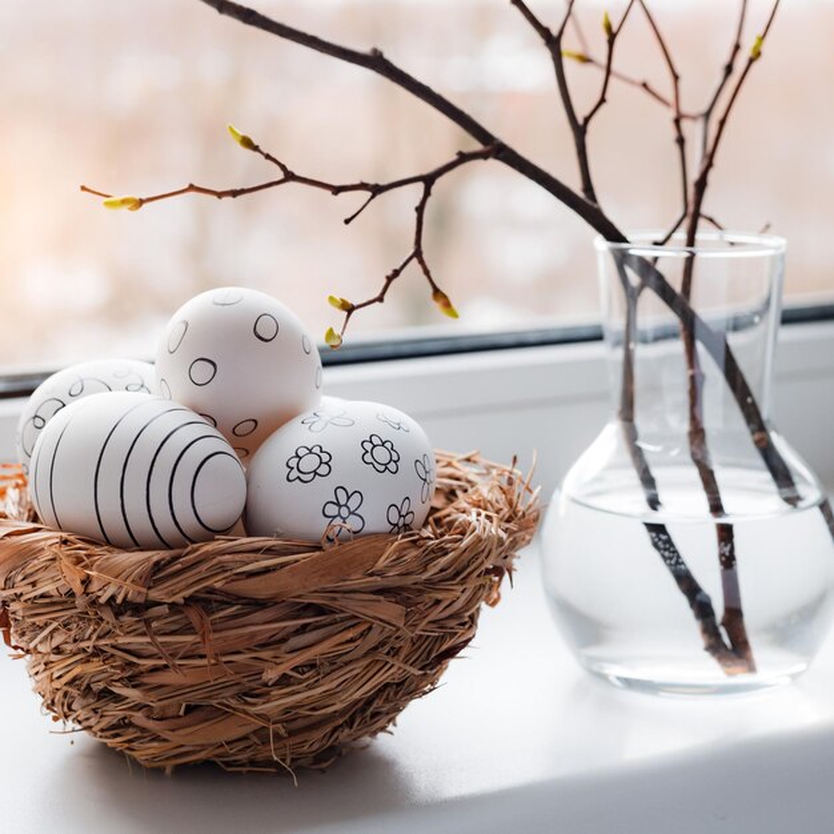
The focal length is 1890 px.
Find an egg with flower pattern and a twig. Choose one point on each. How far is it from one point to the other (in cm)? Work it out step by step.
Egg with flower pattern: pixel (341, 474), depth: about 49.7 cm
Twig: pixel (337, 188), depth: about 49.0 cm
Gap across the image: about 7.4 cm
Depth gap = 49.7 - 49.0 = 0.7 cm
Total distance = sqrt(gap across the image^2 + depth gap^2) = sqrt(7.4^2 + 0.7^2) = 7.4 cm
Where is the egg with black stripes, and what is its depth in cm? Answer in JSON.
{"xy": [136, 472], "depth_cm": 48.9}
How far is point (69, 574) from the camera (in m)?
0.474
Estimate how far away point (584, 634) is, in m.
0.571
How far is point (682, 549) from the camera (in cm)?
55.6
